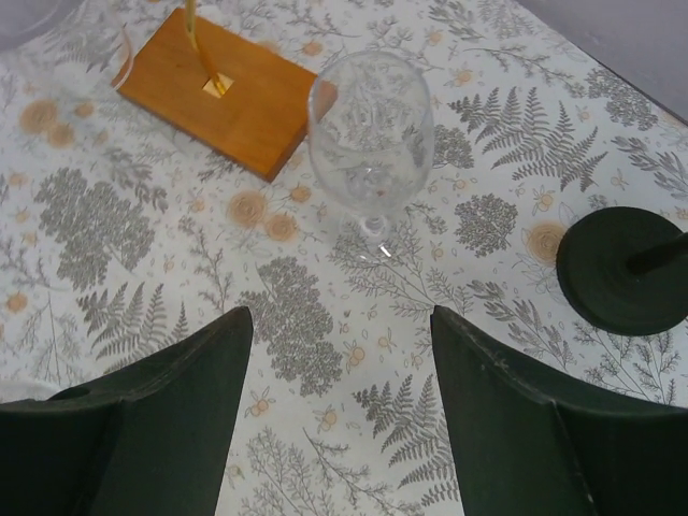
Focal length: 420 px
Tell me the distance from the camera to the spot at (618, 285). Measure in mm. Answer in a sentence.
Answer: It's 354 millimetres away.
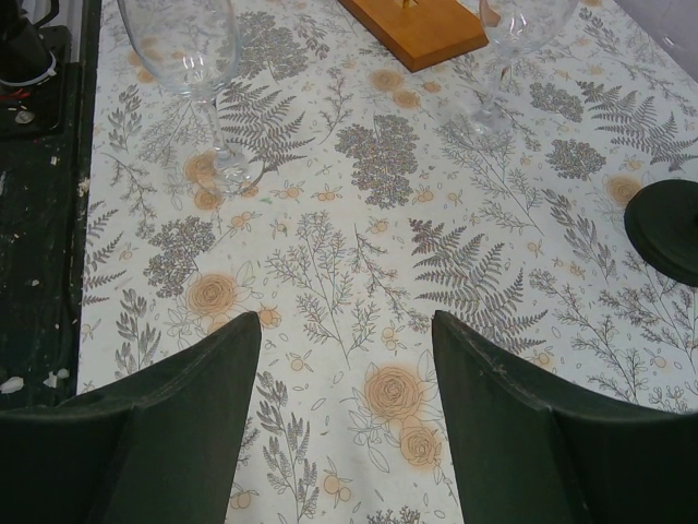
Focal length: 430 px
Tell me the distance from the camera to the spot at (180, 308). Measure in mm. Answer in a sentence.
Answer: It's 359 millimetres away.
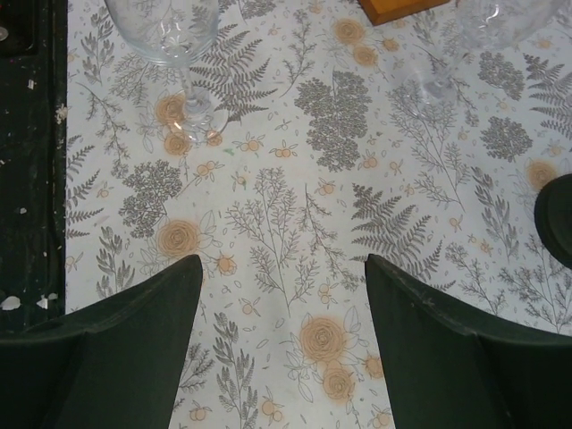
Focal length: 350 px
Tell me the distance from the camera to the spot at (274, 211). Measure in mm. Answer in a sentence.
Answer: It's 366 millimetres away.
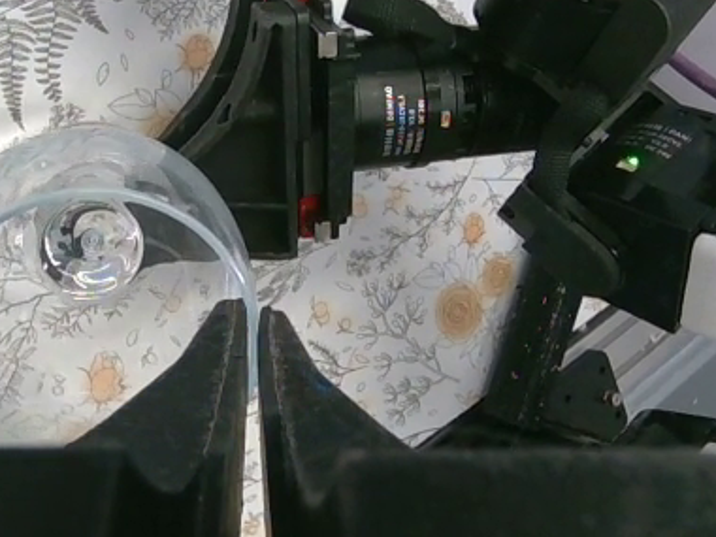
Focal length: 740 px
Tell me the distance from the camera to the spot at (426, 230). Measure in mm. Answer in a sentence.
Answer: It's 491 millimetres away.
